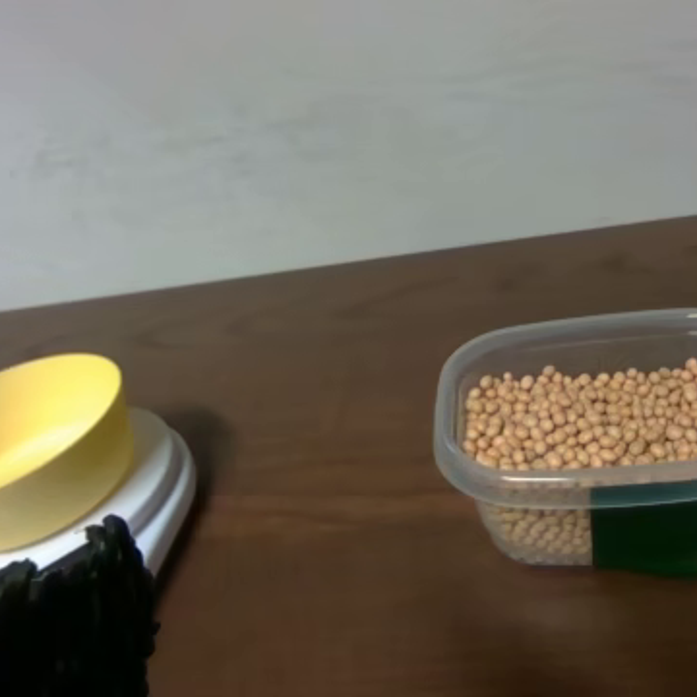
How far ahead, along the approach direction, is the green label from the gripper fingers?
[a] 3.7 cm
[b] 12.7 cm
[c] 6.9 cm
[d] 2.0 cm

[b]

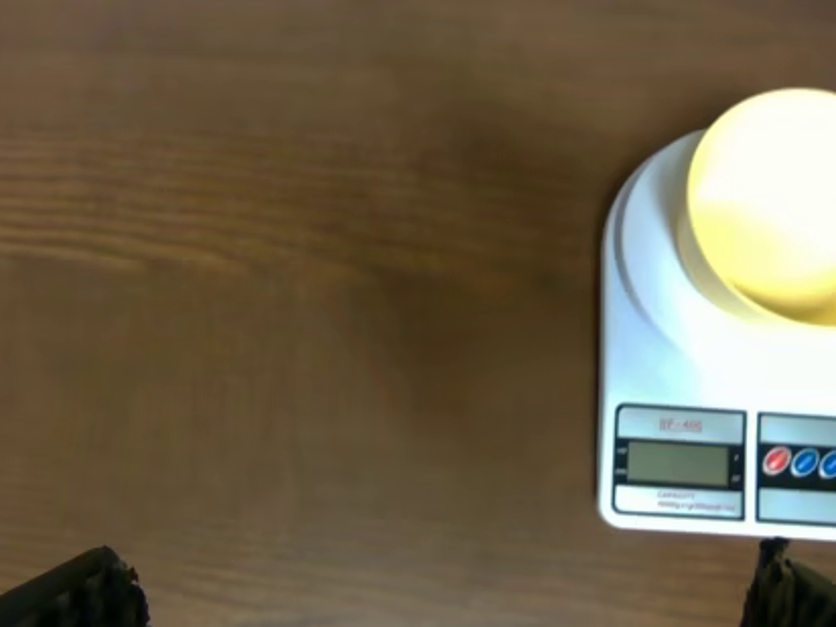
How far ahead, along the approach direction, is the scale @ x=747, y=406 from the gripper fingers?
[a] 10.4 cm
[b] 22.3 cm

[b]

